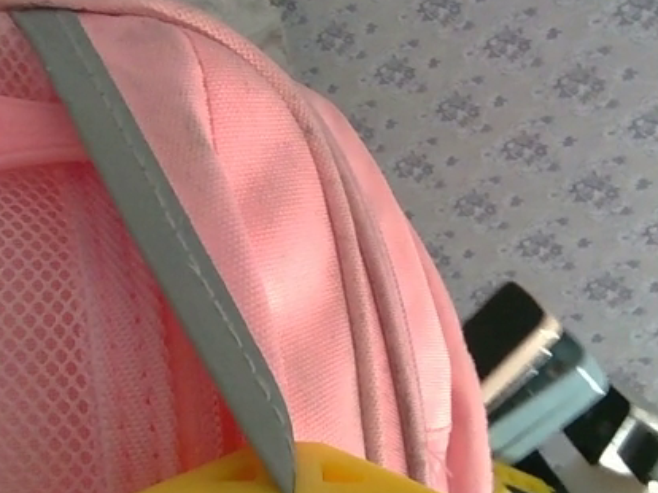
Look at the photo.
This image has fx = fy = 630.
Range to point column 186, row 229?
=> 86 mm
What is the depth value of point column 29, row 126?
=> 100 mm
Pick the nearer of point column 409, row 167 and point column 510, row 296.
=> point column 510, row 296
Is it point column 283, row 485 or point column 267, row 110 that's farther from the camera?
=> point column 267, row 110
